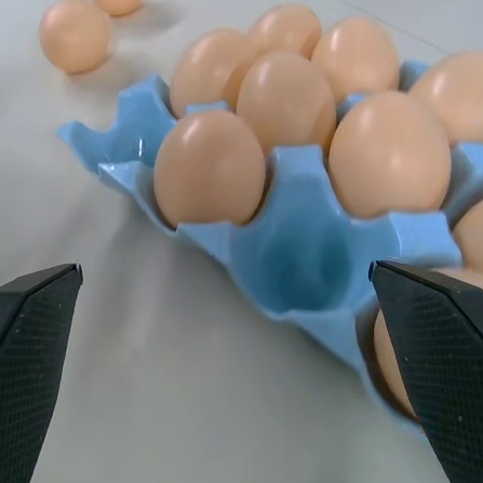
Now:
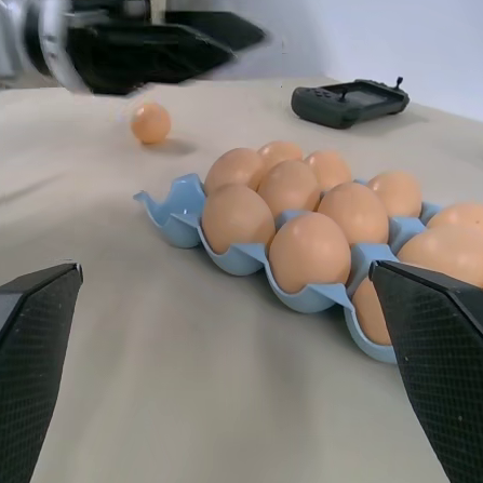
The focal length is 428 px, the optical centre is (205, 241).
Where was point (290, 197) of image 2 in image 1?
[287, 121]
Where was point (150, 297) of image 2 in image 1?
[83, 298]
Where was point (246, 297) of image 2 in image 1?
[220, 289]
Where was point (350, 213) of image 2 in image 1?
[384, 151]
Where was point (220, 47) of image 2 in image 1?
moved
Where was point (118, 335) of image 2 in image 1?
hidden
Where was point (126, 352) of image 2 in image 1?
hidden
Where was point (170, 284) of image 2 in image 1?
[114, 270]
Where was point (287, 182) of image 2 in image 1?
[286, 94]
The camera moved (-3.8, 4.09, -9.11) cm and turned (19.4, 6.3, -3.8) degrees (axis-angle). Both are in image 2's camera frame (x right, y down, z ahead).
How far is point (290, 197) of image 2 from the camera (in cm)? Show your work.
Same point in image 1: (287, 121)
Lens distortion: small
With the camera's turn undone = (287, 121) rotated by (-19.4, -6.3, 3.8) degrees = (239, 274)
Parallax in y = 274 - 197 = 77 px
Pixels from centre = 274 - 241 = 33 px
Depth = (focal length * move down - pixels from centre * move ahead) / parallax = (428 * 4.09 - 33 * (-9.11)) / 77 = (1750.52 - (-300.63)) / 77 = 2051.15 / 77 = 26.6 cm
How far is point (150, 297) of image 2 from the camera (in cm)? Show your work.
Same point in image 1: (83, 298)
Lens distortion: small
With the camera's turn undone = (83, 298) rotated by (-19.4, -6.3, 3.8) degrees = (3, 453)
Parallax in y = 453 - 297 = 156 px
Pixels from centre = 453 - 241 = 212 px
Depth = (focal length * move down - pixels from centre * move ahead) / parallax = (428 * 4.09 - 212 * (-9.11)) / 156 = (1750.52 - (-1931.32)) / 156 = 3681.84 / 156 = 23.6 cm
